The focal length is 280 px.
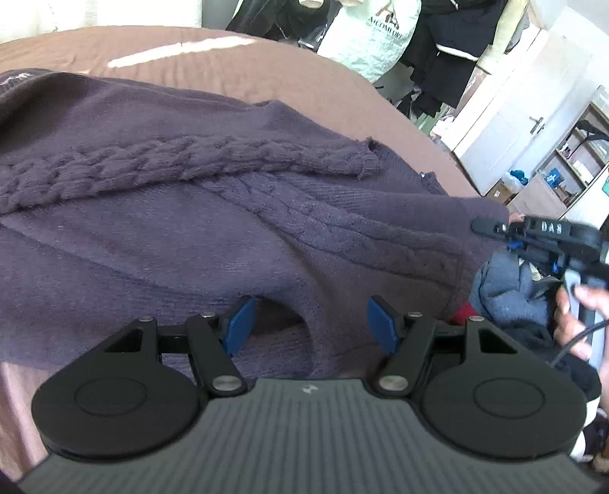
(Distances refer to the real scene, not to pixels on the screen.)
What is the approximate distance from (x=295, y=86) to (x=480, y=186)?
251.5 cm

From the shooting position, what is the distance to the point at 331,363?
150mm

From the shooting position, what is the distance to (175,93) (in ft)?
0.83

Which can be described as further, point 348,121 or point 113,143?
point 348,121

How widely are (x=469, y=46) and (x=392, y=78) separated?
552 mm

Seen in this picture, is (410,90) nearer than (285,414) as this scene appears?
No

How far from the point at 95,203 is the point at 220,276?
0.338 ft

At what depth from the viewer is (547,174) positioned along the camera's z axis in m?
1.75

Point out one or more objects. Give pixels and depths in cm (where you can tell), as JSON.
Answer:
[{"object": "brown bed cover", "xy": [266, 64], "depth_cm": 45.4}, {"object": "white door", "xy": [522, 113], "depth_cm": 180.6}, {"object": "pale bag", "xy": [373, 34], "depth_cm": 86.4}, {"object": "blue-grey garment", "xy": [506, 288]}, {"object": "purple cable-knit sweater", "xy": [190, 227]}]

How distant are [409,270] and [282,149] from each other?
0.15 metres

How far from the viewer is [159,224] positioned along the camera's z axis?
157 mm

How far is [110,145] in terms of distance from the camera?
6.89 inches

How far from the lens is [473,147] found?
2.37 meters

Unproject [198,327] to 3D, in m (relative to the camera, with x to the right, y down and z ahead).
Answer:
(-0.038, 0.030, 0.089)

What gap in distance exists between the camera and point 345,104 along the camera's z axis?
46.7 cm

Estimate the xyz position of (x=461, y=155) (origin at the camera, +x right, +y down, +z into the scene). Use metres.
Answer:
(1.550, -0.859, 2.542)

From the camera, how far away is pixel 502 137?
2031 mm

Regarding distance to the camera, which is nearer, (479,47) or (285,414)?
(285,414)
